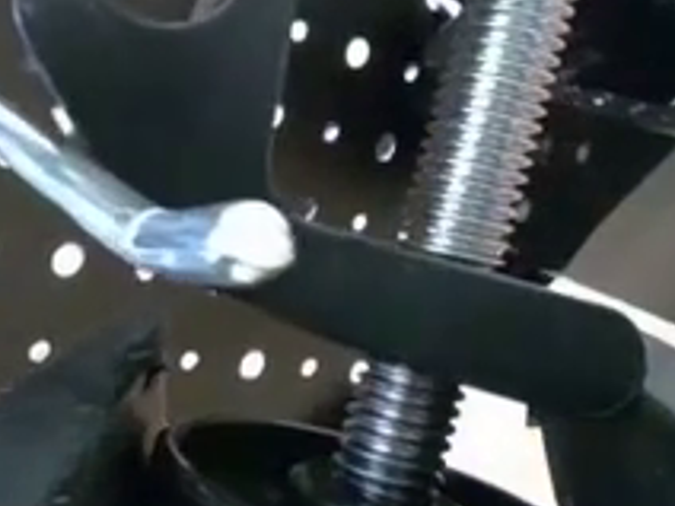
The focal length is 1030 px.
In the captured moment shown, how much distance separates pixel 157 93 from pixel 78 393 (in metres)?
0.024

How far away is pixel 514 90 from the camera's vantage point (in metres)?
0.079

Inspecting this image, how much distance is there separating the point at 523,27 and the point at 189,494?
1.70 inches

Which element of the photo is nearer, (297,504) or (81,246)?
(297,504)

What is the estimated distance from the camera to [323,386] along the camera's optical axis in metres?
0.247

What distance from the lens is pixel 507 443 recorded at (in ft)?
0.881

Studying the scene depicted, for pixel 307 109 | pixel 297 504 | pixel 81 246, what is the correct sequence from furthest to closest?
pixel 307 109 > pixel 81 246 > pixel 297 504

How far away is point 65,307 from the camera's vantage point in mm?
191

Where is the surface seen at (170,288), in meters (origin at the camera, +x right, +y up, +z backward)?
(-0.034, -0.007, -0.207)

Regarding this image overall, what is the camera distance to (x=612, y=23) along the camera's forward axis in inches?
10.01

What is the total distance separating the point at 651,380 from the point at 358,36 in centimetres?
14.1

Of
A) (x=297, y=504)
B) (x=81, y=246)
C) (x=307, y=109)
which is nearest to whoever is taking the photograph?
(x=297, y=504)

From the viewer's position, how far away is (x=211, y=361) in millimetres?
221

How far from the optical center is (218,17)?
79mm

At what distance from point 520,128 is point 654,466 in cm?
2.8

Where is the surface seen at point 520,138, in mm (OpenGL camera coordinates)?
(14, 9, -80)

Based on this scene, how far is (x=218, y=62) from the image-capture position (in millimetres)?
80

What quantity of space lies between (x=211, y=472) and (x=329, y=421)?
17.5cm

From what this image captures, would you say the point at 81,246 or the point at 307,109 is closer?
the point at 81,246

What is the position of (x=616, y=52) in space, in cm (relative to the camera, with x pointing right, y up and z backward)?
(6.8, 5.0, -25.6)

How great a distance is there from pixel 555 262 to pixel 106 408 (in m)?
0.160

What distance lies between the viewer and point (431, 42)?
0.749 ft
